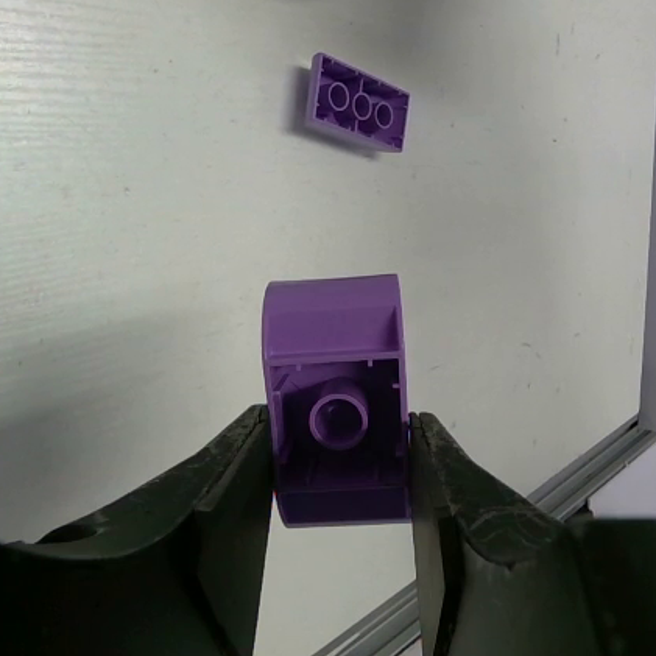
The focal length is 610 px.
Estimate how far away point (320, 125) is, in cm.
29.5
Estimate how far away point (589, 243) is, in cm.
54.5
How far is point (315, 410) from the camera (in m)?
0.135
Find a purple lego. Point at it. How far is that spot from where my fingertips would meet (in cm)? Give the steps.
Where the fingertips would meet: pixel (343, 424), depth ~ 14.9 cm
Purple lego: pixel (334, 340), depth ~ 13.5 cm
Ahead = object depth - fingertip depth = 13.5 - 14.9 = -1.4 cm
Right of the fingertips ~ -0.2 cm
Down from the fingertips ~ -2.0 cm
Straight-line distance = sqrt(ahead**2 + right**2 + down**2) = sqrt((-1.4)**2 + (-0.2)**2 + (-2.0)**2) = 2.4 cm
